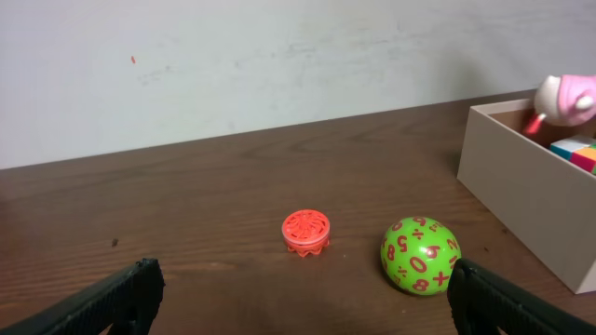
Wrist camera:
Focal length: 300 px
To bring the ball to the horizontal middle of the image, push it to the left.
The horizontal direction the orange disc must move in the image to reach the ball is right.
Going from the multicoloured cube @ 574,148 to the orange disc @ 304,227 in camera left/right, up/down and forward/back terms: 27.7 cm left, 8.3 cm down and 1.4 cm forward.
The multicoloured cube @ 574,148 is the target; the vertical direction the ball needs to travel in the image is up.
